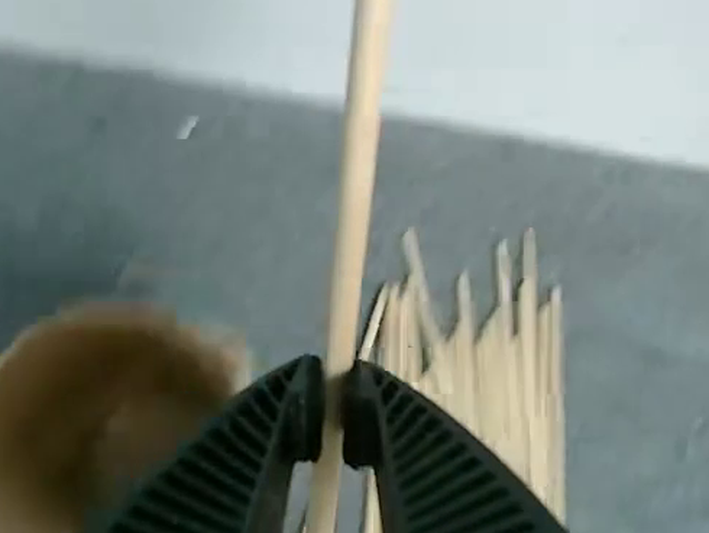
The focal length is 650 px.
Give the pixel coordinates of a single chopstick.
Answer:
(369, 80)

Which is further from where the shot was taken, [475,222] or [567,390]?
[475,222]

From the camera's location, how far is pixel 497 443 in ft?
1.218

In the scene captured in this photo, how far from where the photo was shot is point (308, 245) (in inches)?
16.92

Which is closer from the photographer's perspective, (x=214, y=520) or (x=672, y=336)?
(x=214, y=520)

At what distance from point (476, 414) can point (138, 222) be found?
245 millimetres

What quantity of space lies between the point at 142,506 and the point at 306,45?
395 millimetres

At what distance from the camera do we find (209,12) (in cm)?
42.8

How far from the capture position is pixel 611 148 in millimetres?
481

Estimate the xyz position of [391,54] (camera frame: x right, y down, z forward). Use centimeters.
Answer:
(2.5, -14.2, 43.4)

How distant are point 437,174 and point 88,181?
23.7 cm

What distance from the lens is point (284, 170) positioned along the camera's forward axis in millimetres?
458

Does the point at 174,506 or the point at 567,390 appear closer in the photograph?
the point at 174,506

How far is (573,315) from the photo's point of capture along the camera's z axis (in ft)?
1.378

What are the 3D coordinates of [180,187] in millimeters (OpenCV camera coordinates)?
(-117, -53, 443)

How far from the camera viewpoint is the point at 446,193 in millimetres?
458

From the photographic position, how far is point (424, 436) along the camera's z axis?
0.107m

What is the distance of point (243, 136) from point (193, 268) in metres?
0.111

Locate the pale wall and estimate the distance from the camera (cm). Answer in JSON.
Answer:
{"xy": [595, 7], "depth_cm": 37.9}
